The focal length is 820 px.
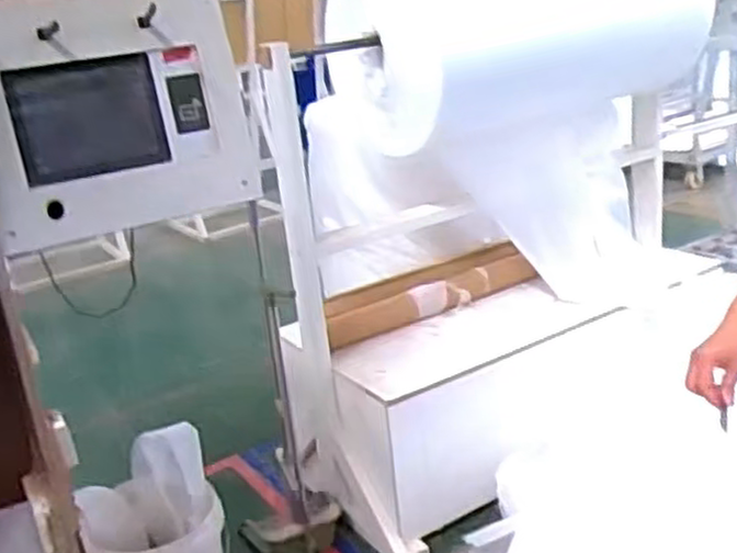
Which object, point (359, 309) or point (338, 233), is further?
point (338, 233)

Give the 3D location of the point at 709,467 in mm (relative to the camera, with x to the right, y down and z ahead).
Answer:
(855, 481, 2097)

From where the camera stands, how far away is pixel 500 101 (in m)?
2.313

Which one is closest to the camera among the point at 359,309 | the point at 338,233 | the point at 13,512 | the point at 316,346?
the point at 13,512

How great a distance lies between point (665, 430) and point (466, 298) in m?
0.726

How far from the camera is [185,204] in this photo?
1.479 m

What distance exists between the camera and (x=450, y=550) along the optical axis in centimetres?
221.8

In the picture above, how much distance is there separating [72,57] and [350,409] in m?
1.287

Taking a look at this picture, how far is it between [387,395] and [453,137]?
728mm

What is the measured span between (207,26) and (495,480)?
136.4cm

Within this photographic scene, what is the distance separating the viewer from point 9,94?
128.1 centimetres

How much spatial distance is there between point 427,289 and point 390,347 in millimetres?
253

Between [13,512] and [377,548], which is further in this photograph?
[377,548]

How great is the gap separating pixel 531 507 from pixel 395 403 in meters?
0.434

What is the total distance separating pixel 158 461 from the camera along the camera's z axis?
6.517 feet

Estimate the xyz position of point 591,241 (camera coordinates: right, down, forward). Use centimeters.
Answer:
(71.0, -11.0, 264.3)

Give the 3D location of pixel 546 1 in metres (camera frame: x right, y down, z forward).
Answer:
(0.500, -0.771, 2.320)

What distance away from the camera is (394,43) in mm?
2168

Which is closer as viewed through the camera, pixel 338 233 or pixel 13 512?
pixel 13 512

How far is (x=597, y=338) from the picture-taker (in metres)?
2.323

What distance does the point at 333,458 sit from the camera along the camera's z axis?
2299 millimetres

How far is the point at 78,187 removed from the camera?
135.9cm

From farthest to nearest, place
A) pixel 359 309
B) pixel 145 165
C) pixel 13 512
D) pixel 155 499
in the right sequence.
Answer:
pixel 359 309 > pixel 155 499 > pixel 13 512 > pixel 145 165
